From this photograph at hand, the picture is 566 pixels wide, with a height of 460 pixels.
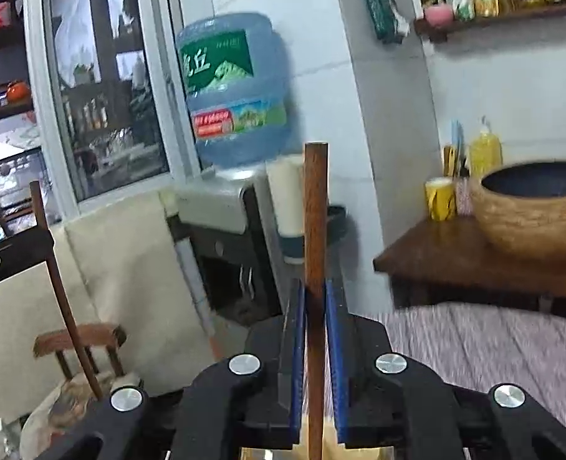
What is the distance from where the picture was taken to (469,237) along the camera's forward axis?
2.890 feet

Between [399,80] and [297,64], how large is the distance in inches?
11.30

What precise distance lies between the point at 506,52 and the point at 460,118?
25.9 cm

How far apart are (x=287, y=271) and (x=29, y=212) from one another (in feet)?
2.48

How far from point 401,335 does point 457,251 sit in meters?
0.34

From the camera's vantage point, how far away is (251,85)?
0.86 metres

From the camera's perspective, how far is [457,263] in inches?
30.66

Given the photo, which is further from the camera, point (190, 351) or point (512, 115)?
point (190, 351)

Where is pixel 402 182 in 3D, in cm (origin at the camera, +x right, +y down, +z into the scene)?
(32.3, -12.5, 99.6)

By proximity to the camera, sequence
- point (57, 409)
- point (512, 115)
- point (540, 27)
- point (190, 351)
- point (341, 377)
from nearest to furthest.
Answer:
point (341, 377) < point (57, 409) < point (540, 27) < point (512, 115) < point (190, 351)

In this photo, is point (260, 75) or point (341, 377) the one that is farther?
point (260, 75)

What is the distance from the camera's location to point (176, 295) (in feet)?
3.65

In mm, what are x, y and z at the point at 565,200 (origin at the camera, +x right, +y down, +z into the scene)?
(526, -43, 574)

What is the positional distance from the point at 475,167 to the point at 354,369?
108.0 cm

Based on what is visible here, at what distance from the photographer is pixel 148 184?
107.1cm

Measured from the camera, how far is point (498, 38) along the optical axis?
865mm

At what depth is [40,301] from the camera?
831 mm

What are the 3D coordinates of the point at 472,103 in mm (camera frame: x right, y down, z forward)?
(565, -371, 1005)

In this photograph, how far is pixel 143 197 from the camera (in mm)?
1028

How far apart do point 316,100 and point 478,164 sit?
500 mm

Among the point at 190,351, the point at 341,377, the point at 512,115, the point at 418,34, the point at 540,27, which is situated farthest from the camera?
the point at 190,351

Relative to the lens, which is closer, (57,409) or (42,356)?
(57,409)

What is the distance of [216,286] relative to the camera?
1129 mm
